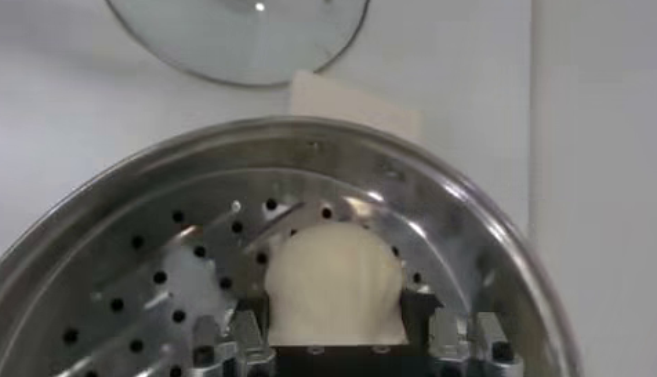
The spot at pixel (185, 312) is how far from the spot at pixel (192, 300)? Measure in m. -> 0.007
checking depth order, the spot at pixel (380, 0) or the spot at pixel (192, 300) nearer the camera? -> spot at pixel (192, 300)
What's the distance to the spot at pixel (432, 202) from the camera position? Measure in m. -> 0.244
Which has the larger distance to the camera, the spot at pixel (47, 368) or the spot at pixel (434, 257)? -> spot at pixel (434, 257)
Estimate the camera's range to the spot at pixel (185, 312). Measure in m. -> 0.235
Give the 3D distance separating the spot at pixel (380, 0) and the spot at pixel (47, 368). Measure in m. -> 0.431
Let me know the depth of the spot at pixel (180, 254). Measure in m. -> 0.240
